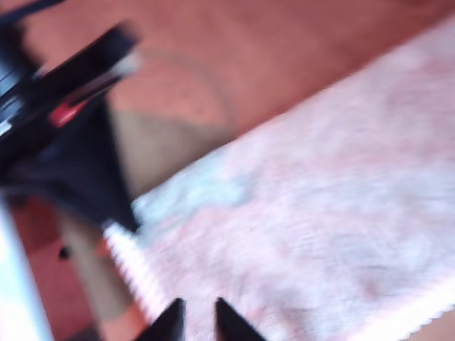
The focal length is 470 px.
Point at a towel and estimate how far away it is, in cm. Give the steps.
Location: (353, 169)
Opposite edges: (281, 114), (416, 330)
Span in the image = sqrt((416 - 281)^2 + (330 - 114)^2) = 255 px
Real span: about 13.6 cm
Distance = focal length * real span / span in the image = 470 * 13.6 / 255 = 25.1 cm
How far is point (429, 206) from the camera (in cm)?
23.3
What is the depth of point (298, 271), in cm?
23.3
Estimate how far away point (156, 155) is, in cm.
30.2
